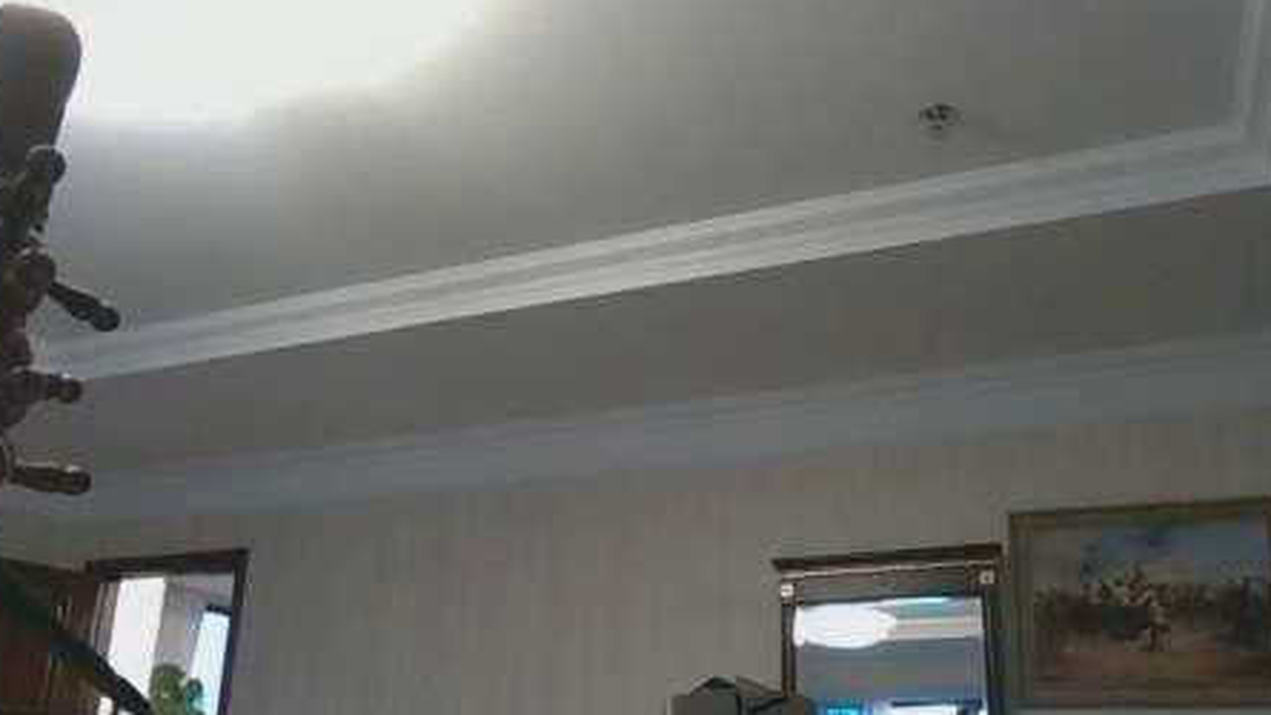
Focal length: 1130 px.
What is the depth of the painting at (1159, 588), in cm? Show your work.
Real size ≈ 59.7 cm
Edge pixels: (1157, 504), (1163, 702)
Apparent size = √((1163 − 1157)² + (702 − 504)²) = 198 px
Distance = focal length × real size / apparent size = 1130 × 59.7 / 198 = 340.7 cm
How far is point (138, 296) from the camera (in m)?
3.604
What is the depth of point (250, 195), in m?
3.023
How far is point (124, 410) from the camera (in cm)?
432.6
